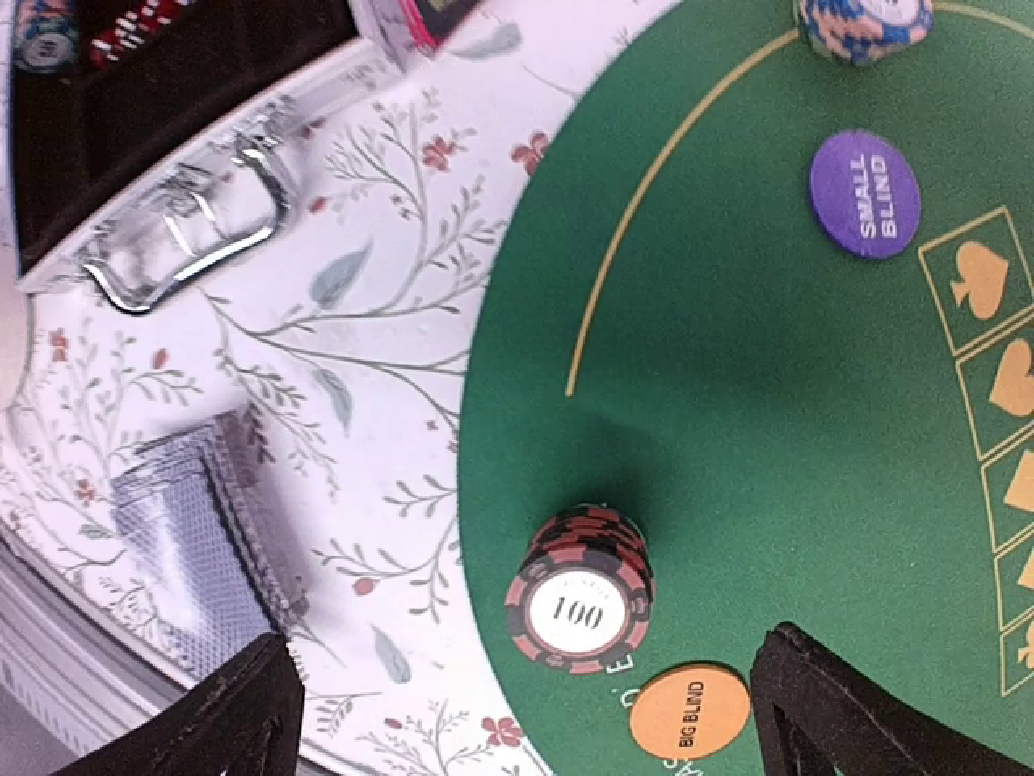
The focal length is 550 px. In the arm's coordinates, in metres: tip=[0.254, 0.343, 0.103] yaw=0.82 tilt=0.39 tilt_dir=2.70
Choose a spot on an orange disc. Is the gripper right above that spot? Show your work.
Orange disc: at (690, 712)
Spot straight below the gripper: (547, 569)
Offset right in the picture ≈ 0.053 m
Offset up in the picture ≈ -0.085 m
Picture right, in the arm's axes = (cos(yaw), sin(yaw)) = (cos(0.82), sin(0.82)) = (0.682, 0.731)
Picture up, in the arm's axes = (-sin(yaw), cos(yaw)) = (-0.731, 0.682)
Move = offset right × picture right + offset up × picture up = 0.053 × (0.682, 0.731) + (-0.085) × (-0.731, 0.682) = (0.098, -0.019) m
New position = tip + move = (0.254, 0.343) + (0.098, -0.019) = (0.352, 0.324) m
Length of the move = √(0.098² + (-0.019)²) = 0.100 m
Lined up (within 0.02 m)? 0.100 ≥ 0.02, so no
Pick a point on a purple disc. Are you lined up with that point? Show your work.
Purple disc: at (866, 202)
Spot straight below the gripper: (547, 569)
Offset right in the picture ≈ 0.113 m
Offset up in the picture ≈ 0.109 m
Picture right, in the arm's axes = (cos(yaw), sin(yaw)) = (cos(0.82), sin(0.82)) = (0.682, 0.731)
Picture up, in the arm's axes = (-sin(yaw), cos(yaw)) = (-0.731, 0.682)
Move = offset right × picture right + offset up × picture up = 0.113 × (0.682, 0.731) + 0.109 × (-0.731, 0.682) = (-0.003, 0.157) m
New position = tip + move = (0.254, 0.343) + (-0.003, 0.157) = (0.251, 0.500) m
Length of the move = √((-0.003)² + 0.157²) = 0.157 m
Lined up (within 0.02 m)? 0.157 ≥ 0.02, so no
